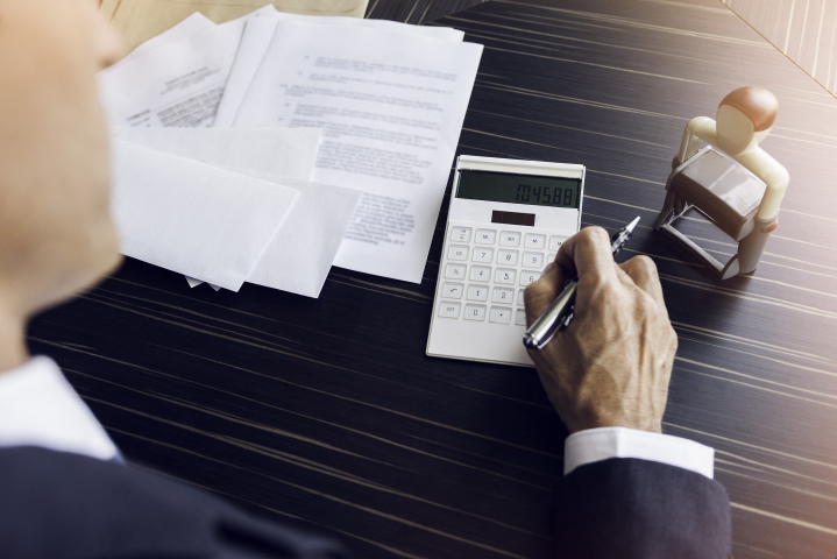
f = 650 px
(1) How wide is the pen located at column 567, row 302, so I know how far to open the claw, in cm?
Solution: 1.3 cm
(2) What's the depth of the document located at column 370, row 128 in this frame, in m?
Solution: 0.578 m
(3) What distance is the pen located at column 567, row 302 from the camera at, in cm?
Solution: 44.5 cm
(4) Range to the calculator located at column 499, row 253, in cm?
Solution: 49.8 cm
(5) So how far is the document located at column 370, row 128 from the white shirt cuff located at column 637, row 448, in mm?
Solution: 344 mm
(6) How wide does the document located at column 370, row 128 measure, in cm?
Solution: 21.6 cm
